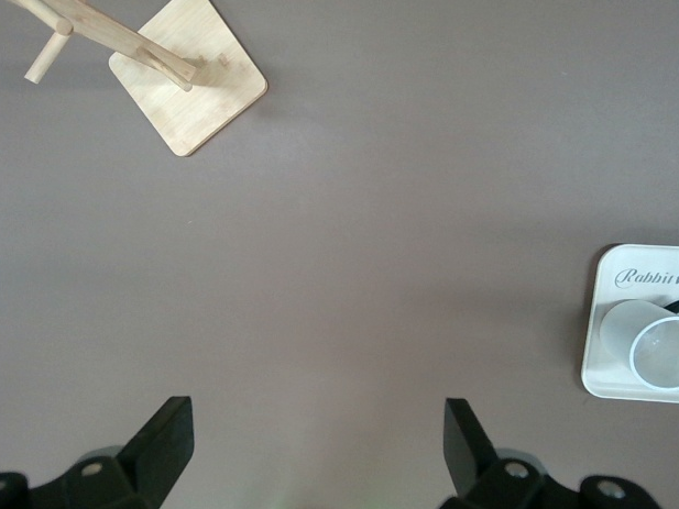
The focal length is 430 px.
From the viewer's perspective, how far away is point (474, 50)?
536 millimetres

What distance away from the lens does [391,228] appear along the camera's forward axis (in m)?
0.59

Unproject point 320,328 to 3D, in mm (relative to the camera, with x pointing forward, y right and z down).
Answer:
(624, -27, 108)

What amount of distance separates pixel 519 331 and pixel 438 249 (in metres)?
0.17

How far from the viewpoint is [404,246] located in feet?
1.94

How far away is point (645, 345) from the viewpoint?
1.904ft

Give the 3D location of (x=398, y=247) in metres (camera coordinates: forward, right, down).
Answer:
(0.591, 0.083, -0.009)

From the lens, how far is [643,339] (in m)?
0.58

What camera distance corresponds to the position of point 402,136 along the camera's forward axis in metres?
0.56

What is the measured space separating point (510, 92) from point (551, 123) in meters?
0.07

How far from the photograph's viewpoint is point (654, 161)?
53.9 centimetres

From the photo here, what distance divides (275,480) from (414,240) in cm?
44.5

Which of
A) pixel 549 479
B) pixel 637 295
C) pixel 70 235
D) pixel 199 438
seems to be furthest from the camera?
pixel 199 438

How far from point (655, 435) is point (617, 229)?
1.029ft

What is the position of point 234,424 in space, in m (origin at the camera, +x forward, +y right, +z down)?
(0.667, -0.164, 0.268)

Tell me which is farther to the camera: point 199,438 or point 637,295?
point 199,438

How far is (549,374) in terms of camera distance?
23.74 inches

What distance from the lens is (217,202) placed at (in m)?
0.60

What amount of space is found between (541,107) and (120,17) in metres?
0.57

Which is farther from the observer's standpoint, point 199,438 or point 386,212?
point 199,438

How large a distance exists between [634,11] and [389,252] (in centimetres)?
41.8

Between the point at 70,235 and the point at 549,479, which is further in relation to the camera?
the point at 70,235

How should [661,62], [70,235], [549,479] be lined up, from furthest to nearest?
[70,235] → [661,62] → [549,479]
